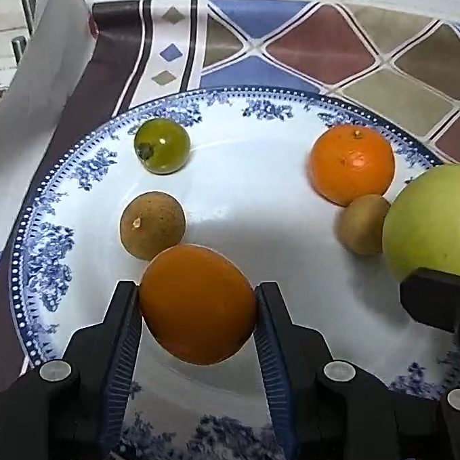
> A robot must reject the incorrect claim about distance to the camera. Which does it reject: the green tomato at 162,145 is nearer or the large green apple at 452,222 is nearer?
The green tomato is nearer.
> If the mandarin at 353,163 is to end up where the small orange fruit at 198,303 is now, must it go right or left in the camera view?
Left.
> Which edge of the photo, left or right, is the large green apple at 452,222 nearer to?
Right.
> A speaker who always confuses left and right asks for 'the right one' of the large green apple at 452,222 and the brown longan at 153,223 in this picture. Which do they actually want, the large green apple at 452,222 or the brown longan at 153,223?
The brown longan.
> If the two were slid sideways, each keeping its distance from the camera, until they overlapped in the picture, which of the large green apple at 452,222 or the mandarin at 353,163 would be partly hidden?
The mandarin.
> Quick one: tapping the small orange fruit at 198,303 to move it nearer the mandarin at 353,163. right or left side, as seen in the image?
Left.
